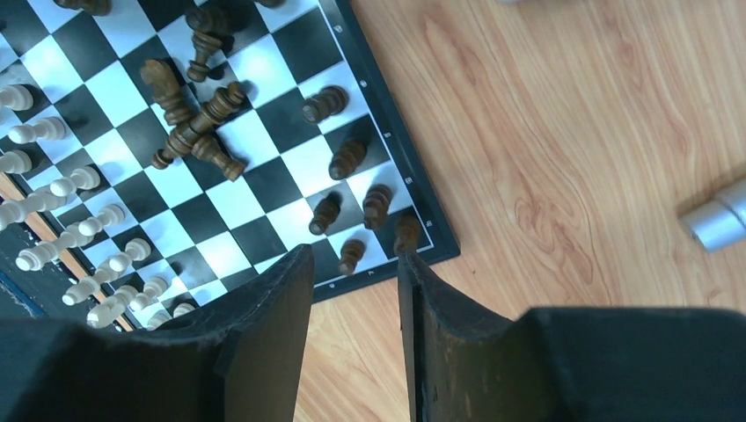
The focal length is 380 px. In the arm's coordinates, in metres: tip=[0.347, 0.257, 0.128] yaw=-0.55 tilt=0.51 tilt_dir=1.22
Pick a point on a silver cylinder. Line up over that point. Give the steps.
Silver cylinder: at (713, 223)
Going straight down, the gripper lands at: (374, 191)
Gap right in the picture ≈ 0.193 m
Gap up in the picture ≈ -0.016 m
Picture right, in the arm's axes = (cos(yaw), sin(yaw)) = (cos(-0.55), sin(-0.55)) = (0.853, -0.523)
Picture up, in the arm's axes = (-sin(yaw), cos(yaw)) = (0.523, 0.853)
Move = gap right × picture right + gap up × picture up = 0.193 × (0.853, -0.523) + (-0.016) × (0.523, 0.853) = (0.156, -0.115) m
Goal = tip + move = (0.347, 0.257) + (0.156, -0.115) = (0.503, 0.142) m
Distance to move = √(0.156² + (-0.115)²) = 0.194 m
Lined up already (within 0.02 m)? 0.194 ≥ 0.02, so no
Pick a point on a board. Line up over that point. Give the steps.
Board: at (221, 226)
Going straight down, the gripper lands at: (374, 191)
Gap right in the picture ≈ -0.112 m
Gap up in the picture ≈ -0.037 m
Picture right, in the arm's axes = (cos(yaw), sin(yaw)) = (cos(-0.55), sin(-0.55)) = (0.853, -0.523)
Picture up, in the arm's axes = (-sin(yaw), cos(yaw)) = (0.523, 0.853)
Move = gap right × picture right + gap up × picture up = -0.112 × (0.853, -0.523) + (-0.037) × (0.523, 0.853) = (-0.115, 0.027) m
Goal = tip + move = (0.347, 0.257) + (-0.115, 0.027) = (0.232, 0.284) m
Distance to move = √((-0.115)² + 0.027²) = 0.118 m
Lined up already (within 0.02 m)? 0.118 ≥ 0.02, so no
